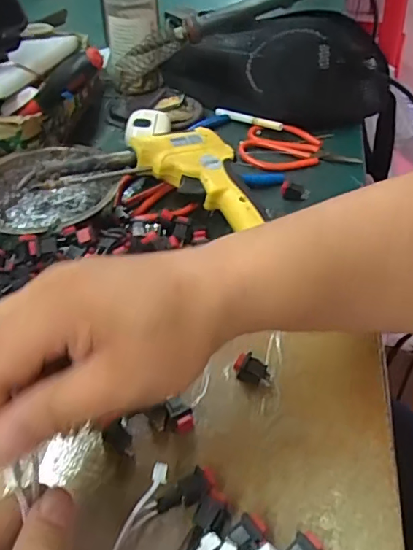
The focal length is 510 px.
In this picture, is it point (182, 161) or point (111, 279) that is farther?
point (182, 161)

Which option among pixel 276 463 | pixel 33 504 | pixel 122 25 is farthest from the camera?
pixel 122 25

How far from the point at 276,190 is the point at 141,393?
29.5 centimetres

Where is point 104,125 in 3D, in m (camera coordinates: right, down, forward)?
(-0.115, -0.169, 0.554)

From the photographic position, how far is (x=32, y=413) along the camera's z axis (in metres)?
0.201

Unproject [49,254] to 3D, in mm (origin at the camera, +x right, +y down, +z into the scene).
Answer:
(-111, -14, 351)

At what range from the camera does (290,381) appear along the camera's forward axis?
0.331 meters

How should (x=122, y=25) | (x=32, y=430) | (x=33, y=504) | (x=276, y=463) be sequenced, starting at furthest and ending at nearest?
(x=122, y=25)
(x=276, y=463)
(x=33, y=504)
(x=32, y=430)

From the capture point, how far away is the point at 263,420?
0.318 m

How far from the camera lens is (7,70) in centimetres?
42.0

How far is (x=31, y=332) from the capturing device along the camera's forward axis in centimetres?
19.9

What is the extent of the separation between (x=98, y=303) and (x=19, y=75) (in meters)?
0.311

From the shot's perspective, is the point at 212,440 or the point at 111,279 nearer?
the point at 111,279

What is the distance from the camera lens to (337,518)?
0.279 m

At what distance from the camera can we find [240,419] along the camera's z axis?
0.317 meters

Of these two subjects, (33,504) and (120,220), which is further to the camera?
(120,220)

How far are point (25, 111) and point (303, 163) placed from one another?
26.7cm

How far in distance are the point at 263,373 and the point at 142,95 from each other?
399mm

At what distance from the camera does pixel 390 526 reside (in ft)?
0.915

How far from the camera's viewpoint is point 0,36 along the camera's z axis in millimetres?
436

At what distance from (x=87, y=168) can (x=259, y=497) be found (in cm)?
27.2

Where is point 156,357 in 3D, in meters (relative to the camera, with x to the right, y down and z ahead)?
(-0.021, 0.034, 0.211)

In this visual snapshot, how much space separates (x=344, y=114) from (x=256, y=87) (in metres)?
0.100
